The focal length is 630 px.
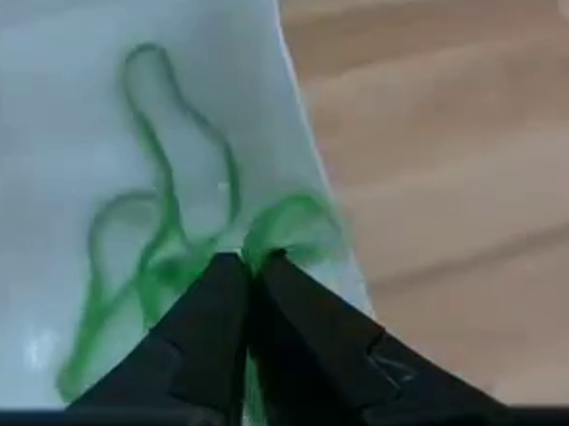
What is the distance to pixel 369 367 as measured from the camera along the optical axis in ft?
0.23

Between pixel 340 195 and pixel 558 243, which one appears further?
pixel 558 243

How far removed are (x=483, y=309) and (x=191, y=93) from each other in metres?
0.14

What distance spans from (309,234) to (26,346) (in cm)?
10.8

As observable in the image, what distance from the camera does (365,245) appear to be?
0.24 m

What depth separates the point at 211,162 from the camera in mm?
228

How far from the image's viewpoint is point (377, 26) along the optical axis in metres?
0.25

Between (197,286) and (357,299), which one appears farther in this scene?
(357,299)

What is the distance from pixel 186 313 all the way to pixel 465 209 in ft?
0.63

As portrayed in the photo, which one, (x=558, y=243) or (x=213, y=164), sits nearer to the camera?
(x=213, y=164)

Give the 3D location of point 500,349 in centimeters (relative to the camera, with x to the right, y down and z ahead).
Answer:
(8.1, 5.2, 25.6)

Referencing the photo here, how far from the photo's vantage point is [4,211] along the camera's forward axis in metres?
0.21

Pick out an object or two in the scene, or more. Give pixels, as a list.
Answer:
- green rubber band (290,218)

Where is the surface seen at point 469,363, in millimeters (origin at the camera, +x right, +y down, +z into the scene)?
(69, 56, 253)

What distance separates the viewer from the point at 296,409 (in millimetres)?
79

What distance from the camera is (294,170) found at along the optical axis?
0.23m

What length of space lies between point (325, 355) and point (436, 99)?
0.20 m

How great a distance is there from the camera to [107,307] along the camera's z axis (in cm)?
21.3
